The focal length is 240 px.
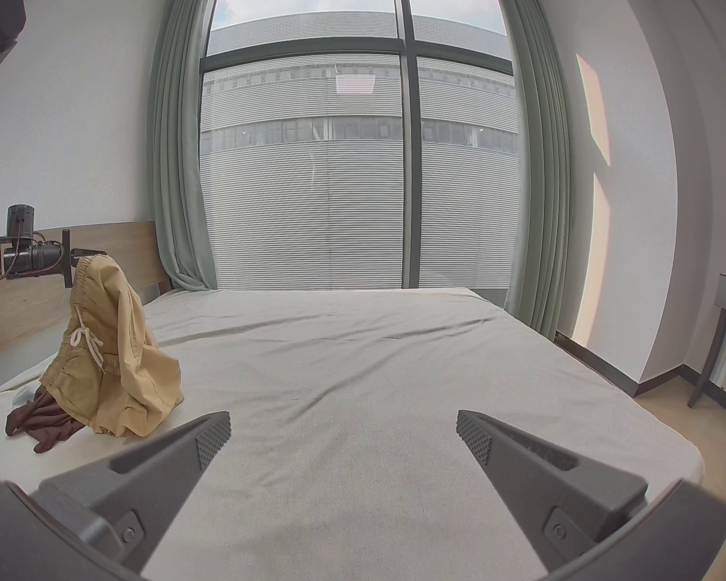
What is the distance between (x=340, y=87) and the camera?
1.314 meters

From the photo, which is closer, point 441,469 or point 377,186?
point 441,469

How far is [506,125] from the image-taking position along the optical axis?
4.430ft

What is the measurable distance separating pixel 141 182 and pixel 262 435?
1655 millimetres

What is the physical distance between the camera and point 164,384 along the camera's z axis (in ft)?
1.285

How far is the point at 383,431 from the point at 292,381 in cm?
27.0

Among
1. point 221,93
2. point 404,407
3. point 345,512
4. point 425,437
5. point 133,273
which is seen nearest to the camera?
point 345,512

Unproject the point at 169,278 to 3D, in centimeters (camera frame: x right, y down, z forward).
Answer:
(-127.3, -8.2, 132.6)

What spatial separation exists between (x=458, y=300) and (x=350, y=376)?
34.46 inches

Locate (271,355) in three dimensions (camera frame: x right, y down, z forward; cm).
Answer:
(-27.7, 19.8, 70.1)

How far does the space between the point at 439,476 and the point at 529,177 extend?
65.86 inches

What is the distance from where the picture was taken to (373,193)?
4.953ft

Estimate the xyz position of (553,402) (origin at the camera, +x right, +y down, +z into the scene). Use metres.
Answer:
(0.458, 0.263, 0.470)

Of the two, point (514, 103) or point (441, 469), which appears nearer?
point (441, 469)

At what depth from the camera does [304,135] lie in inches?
54.17

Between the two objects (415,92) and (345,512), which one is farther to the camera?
(415,92)

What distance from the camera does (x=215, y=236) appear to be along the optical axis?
4.789 feet

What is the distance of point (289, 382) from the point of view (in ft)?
1.896

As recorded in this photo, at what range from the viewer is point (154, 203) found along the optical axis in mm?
1143

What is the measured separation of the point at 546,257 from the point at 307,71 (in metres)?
1.993

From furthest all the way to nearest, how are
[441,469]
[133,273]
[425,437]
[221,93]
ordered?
[221,93] > [133,273] > [425,437] > [441,469]

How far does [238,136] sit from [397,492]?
1.884 m

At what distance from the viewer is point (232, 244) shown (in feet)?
4.876
